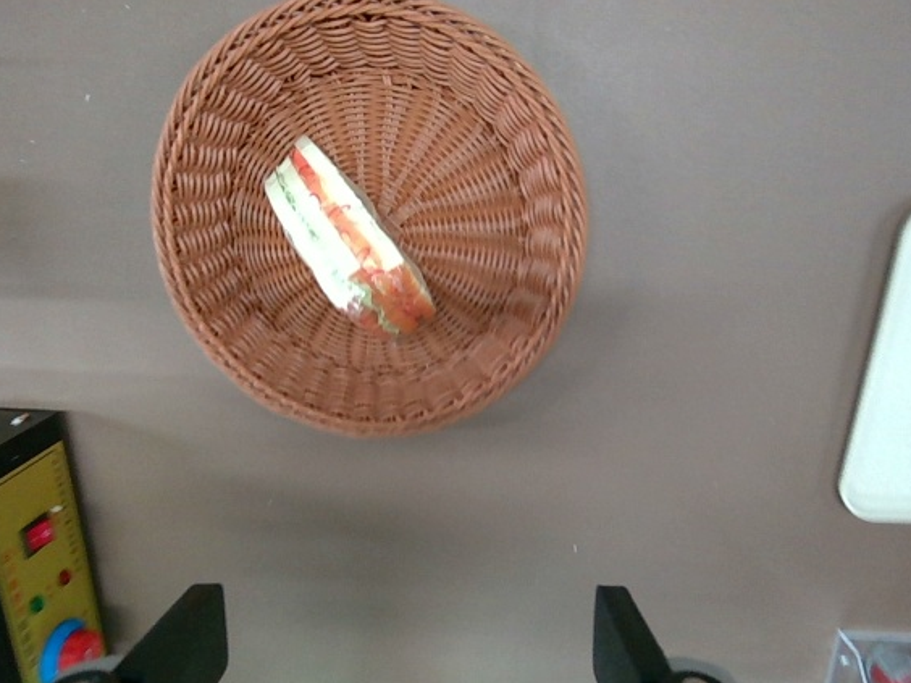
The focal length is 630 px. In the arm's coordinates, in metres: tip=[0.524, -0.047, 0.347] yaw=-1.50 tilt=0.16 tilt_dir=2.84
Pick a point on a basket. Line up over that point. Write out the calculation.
Basket: at (427, 110)
Going straight down, the gripper lands at: (467, 329)
Offset right in the image: about -0.026 m
Offset up in the image: about 0.155 m
Image right, in the arm's axes = (cos(yaw), sin(yaw)) = (cos(-1.50), sin(-1.50)) = (0.071, -0.997)
Image up, in the arm's axes = (-sin(yaw), cos(yaw)) = (0.997, 0.071)
Move = offset right * image right + offset up * image up = -0.026 * (0.071, -0.997) + 0.155 * (0.997, 0.071) = (0.153, 0.037) m
New position = tip + move = (0.524, -0.047) + (0.153, 0.037) = (0.677, -0.010) m
Length of the move = sqrt(0.153^2 + 0.037^2) = 0.157 m
Lined up already (within 0.02 m)? 0.157 >= 0.02, so no
